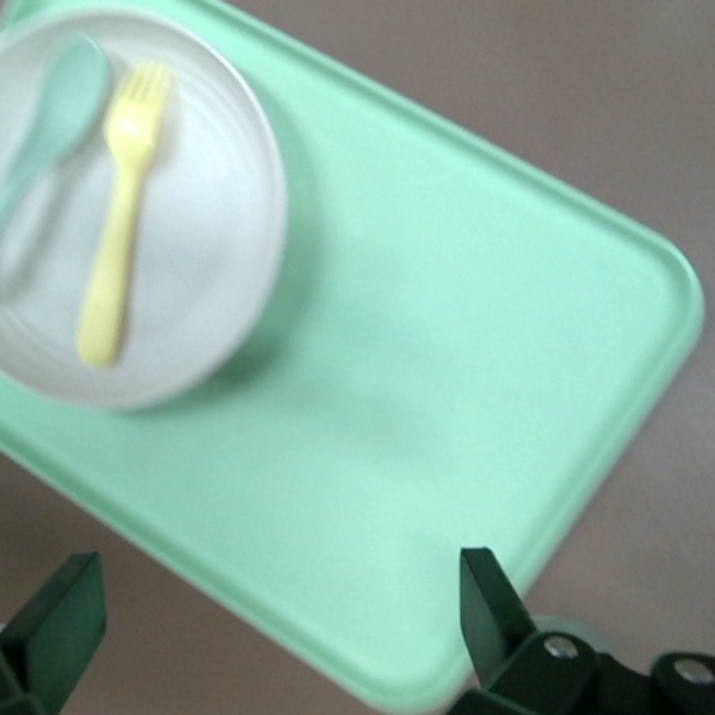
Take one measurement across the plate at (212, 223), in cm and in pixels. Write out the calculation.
True size: about 19.5 cm
Opposite edges: (102, 10), (102, 406)
Size in the image = 406 - 10 = 396 px
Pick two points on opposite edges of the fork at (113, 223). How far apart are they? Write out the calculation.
True size: about 15.7 cm
Opposite edges: (87, 362), (144, 63)
Size in the image = sqrt((144 - 87)^2 + (362 - 63)^2) = 304 px
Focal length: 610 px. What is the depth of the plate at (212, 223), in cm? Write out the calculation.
Distance from the camera = focal length * true size / size in the image = 610 * 19.5 / 396 = 30.0 cm
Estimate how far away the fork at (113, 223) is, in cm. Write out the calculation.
Distance from the camera = focal length * true size / size in the image = 610 * 15.7 / 304 = 31.5 cm
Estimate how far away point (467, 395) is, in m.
0.298
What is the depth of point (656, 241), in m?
0.273
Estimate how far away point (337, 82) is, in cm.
29.9
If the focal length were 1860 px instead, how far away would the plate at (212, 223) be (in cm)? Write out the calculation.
Distance from the camera = focal length * true size / size in the image = 1860 * 19.5 / 396 = 91.6 cm
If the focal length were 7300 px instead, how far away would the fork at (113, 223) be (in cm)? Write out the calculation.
Distance from the camera = focal length * true size / size in the image = 7300 * 15.7 / 304 = 377.0 cm
